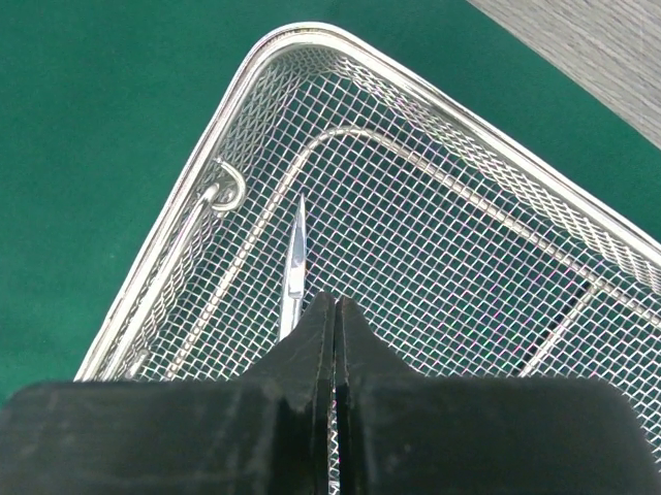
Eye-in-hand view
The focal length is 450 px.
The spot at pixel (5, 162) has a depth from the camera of 22.9 cm.
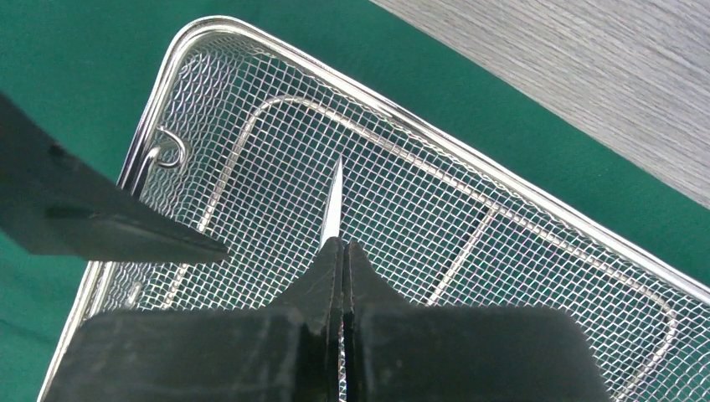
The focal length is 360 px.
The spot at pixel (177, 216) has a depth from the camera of 23.2 cm.
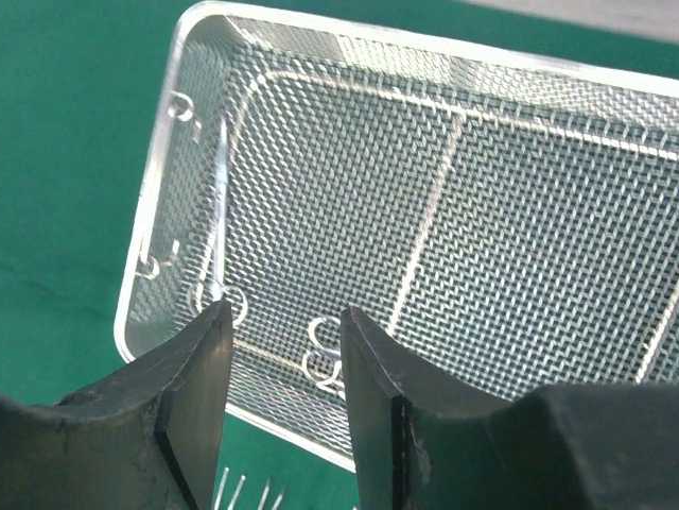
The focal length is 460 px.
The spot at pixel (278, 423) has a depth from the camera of 29.6 cm.
